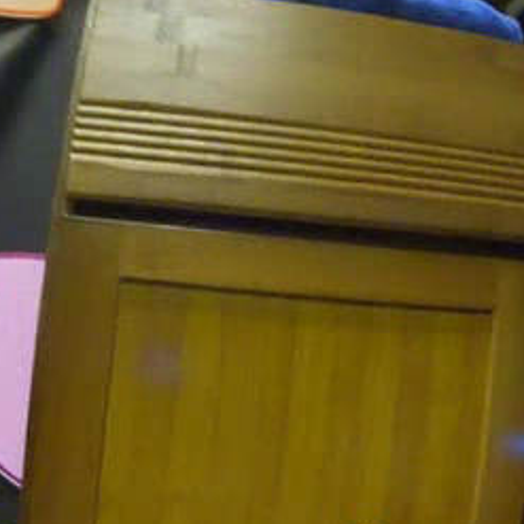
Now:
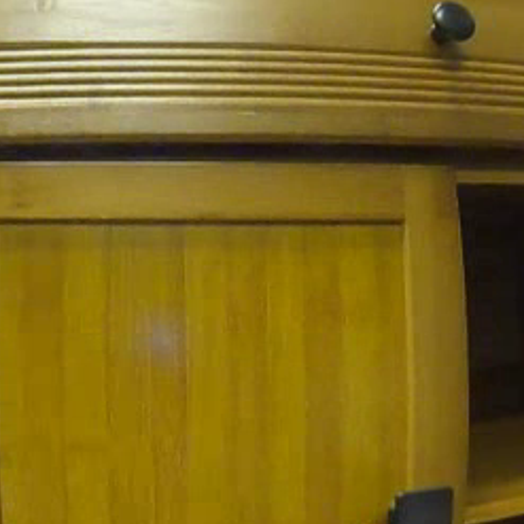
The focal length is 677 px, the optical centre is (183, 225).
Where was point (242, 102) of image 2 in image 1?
[364, 188]
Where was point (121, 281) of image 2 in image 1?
[236, 347]
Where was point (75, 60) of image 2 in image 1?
[212, 129]
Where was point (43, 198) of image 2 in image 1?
[171, 261]
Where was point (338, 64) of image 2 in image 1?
[452, 158]
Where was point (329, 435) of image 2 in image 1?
[402, 501]
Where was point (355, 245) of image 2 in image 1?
[449, 330]
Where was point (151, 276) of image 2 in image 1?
[264, 345]
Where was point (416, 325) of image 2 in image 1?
[491, 406]
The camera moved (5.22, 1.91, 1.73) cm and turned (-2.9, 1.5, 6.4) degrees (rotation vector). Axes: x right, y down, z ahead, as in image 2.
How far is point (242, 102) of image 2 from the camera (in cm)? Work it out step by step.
Match in image 1: (364, 188)
Lens distortion: too large to triangulate
Estimated depth ≈ 32.3 cm
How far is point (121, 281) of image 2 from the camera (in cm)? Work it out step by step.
Match in image 1: (236, 347)
Lens distortion: too large to triangulate
Estimated depth ≈ 31.1 cm
